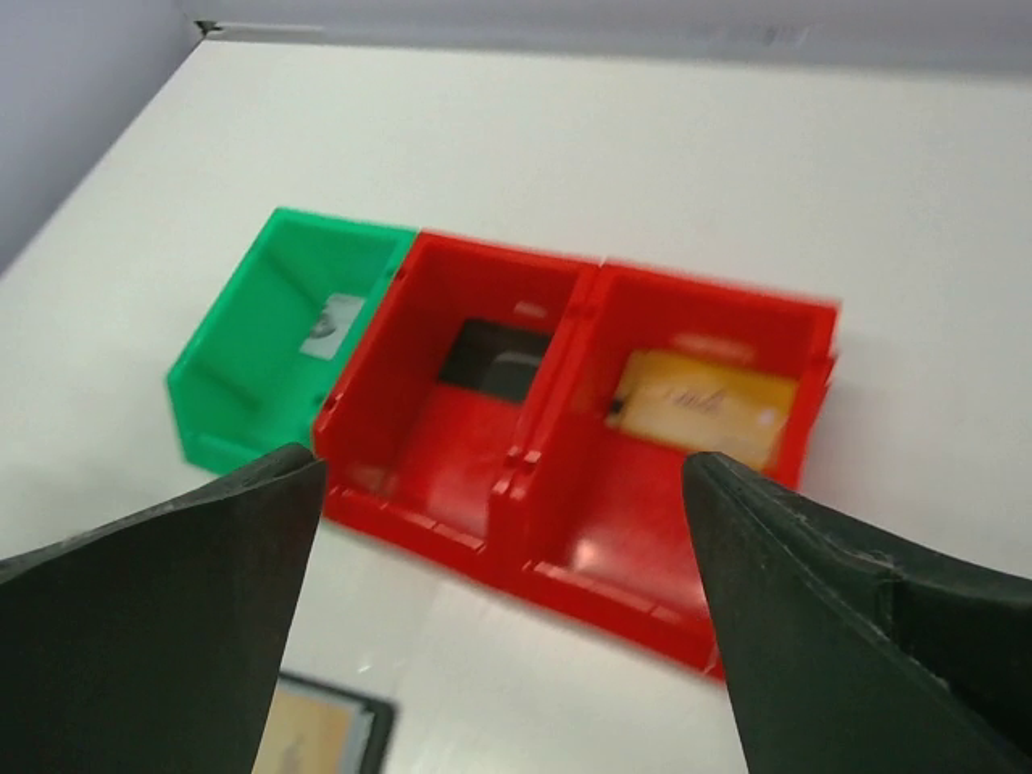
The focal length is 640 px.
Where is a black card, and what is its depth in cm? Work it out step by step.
Pixel: (492, 358)
Edge pixels: (483, 394), (503, 326)
Size in the image = √((503 - 483)² + (394 - 326)²) = 71 px
Real size ≈ 4.9 cm
Depth = focal length × real size / size in the image = 640 × 4.9 / 71 = 44.2 cm
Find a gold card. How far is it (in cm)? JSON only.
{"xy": [710, 403], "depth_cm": 36.0}
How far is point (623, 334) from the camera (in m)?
0.368
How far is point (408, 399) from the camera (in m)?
0.401
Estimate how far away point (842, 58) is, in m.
0.474
